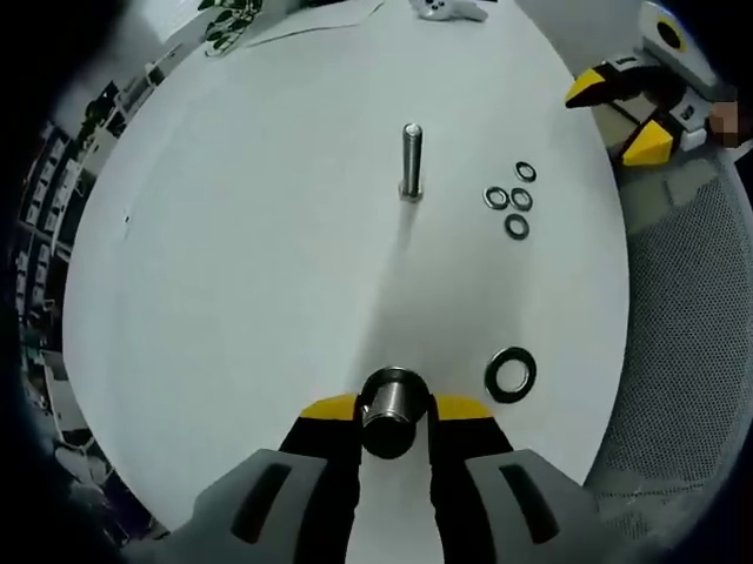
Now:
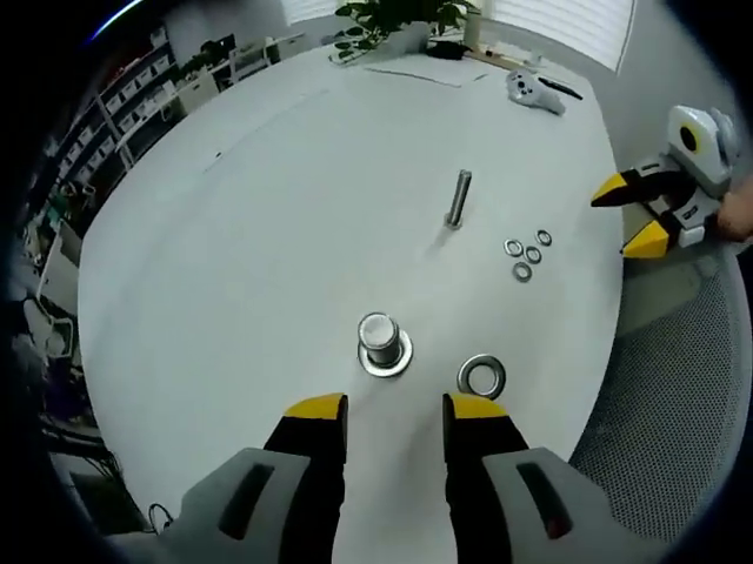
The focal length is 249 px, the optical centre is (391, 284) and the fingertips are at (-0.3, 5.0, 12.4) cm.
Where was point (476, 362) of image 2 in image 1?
[503, 357]
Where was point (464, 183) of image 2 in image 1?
[413, 143]
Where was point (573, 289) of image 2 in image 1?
[575, 226]
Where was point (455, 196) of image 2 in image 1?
[405, 159]
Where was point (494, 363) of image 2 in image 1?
[523, 355]
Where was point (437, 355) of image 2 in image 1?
[457, 355]
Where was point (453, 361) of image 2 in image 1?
[478, 360]
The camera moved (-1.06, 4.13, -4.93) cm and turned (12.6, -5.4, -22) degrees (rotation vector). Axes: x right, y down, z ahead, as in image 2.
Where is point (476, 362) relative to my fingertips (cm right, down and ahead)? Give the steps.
Match in image 1: (503, 357)
Lens distortion: small
Without the rotation = (503, 357) rotated by (-12.6, 5.4, 22) degrees = (494, 475)
Parallax in y = 475 - 362 = 113 px
Pixels from centre = 475 - 284 = 191 px
Depth = (focal length * move down - pixels from centre * move ahead) / parallax = (249 * 4.13 - 191 * (-4.93)) / 113 = (1028.37 - (-941.63)) / 113 = 1970 / 113 = 17.4 cm
Right of the camera ≈ 6.4 cm
Down from the camera ≈ 5.8 cm
From the fingertips = (right, down, depth) - fingertips = (6.4, 5.8, 17.4) - (-0.3, 5.0, 12.4) = (6.7, 0.8, 5.0) cm
Is that point where the fingertips would close? no
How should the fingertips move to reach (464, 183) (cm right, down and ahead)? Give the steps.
Match in image 1: (413, 143)
Lens distortion: significant, but it mostly cancels in the depth
Without the rotation = (413, 143) rotated by (-12.6, 5.4, 22) degrees = (472, 226)
Parallax in y = 226 - 183 = 43 px
Pixels from centre = 226 - 284 = -58 px
Depth = (focal length * move down - pixels from centre * move ahead) / parallax = (249 * 4.13 - (-58) * (-4.93)) / 43 = (1028.37 - 285.94) / 43 = 742.43 / 43 = 17.3 cm
Right of the camera ≈ 5.5 cm
Down from the camera ≈ -7.7 cm
From the fingertips = (right, down, depth) - fingertips = (5.5, -7.7, 17.3) - (-0.3, 5.0, 12.4) = (5.8, -12.7, 4.9) cm
Is that point where the fingertips would close? no
